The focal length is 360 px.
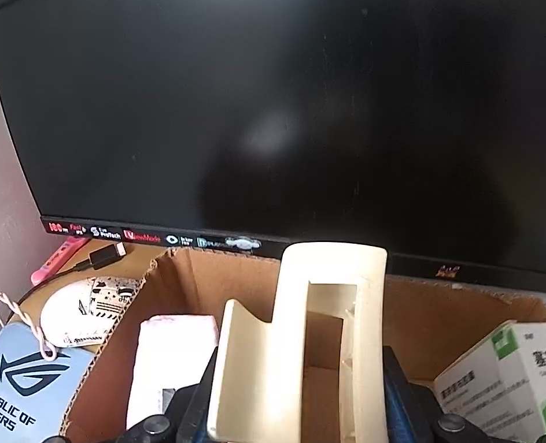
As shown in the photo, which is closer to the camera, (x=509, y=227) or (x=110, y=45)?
(x=110, y=45)

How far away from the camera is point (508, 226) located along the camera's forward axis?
176 mm

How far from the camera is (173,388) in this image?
0.397 feet

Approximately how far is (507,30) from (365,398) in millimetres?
159

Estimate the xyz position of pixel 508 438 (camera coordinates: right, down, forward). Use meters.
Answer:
(0.070, 0.063, 0.075)

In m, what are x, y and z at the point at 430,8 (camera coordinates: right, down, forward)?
(0.063, -0.093, 0.121)

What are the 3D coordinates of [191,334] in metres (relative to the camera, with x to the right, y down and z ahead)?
(-0.035, 0.047, 0.143)

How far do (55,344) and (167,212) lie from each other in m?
0.17

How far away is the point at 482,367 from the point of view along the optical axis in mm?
96

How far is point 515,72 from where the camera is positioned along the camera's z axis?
126 millimetres

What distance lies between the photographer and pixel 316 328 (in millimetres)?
221

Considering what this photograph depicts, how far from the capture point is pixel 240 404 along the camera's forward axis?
85mm

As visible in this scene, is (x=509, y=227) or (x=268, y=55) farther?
(x=509, y=227)

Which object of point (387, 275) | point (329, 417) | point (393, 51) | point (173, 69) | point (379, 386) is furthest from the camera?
point (329, 417)

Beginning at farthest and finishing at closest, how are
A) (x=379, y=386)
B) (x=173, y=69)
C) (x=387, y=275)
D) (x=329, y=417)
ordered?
1. (x=329, y=417)
2. (x=387, y=275)
3. (x=173, y=69)
4. (x=379, y=386)

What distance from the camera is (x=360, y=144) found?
0.555 ft

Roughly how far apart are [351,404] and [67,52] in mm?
214

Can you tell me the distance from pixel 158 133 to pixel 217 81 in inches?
1.84

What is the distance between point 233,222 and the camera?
0.705 feet

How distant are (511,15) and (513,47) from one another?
1.5 centimetres

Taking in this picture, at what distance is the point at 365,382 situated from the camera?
0.297 feet

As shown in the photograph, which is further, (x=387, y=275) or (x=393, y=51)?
(x=387, y=275)

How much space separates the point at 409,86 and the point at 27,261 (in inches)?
16.01
